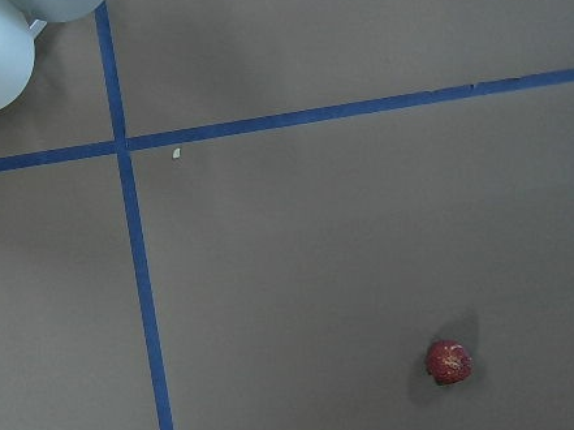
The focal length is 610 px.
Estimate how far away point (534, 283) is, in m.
0.447
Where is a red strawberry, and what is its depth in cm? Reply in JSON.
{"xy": [447, 358], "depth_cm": 41.5}
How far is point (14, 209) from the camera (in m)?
0.441
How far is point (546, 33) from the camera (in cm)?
45.3
